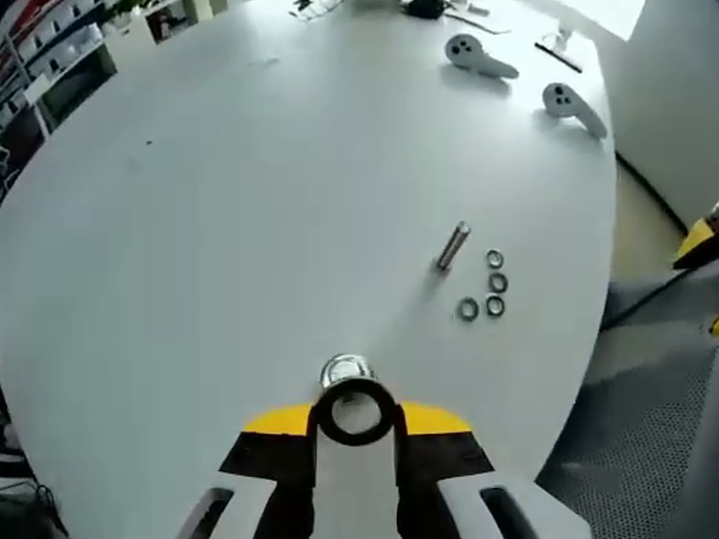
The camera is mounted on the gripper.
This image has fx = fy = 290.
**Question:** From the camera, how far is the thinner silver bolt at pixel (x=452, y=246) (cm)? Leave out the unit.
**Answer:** 20.1

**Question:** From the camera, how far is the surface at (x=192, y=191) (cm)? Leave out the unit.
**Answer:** 27.1

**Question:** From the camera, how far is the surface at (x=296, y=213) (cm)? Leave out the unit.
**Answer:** 25.7

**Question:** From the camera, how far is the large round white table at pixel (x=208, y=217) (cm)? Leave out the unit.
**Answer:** 25.6

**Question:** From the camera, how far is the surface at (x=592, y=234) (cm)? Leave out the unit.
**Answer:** 25.8

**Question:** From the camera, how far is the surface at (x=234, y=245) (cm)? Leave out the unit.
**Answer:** 24.4

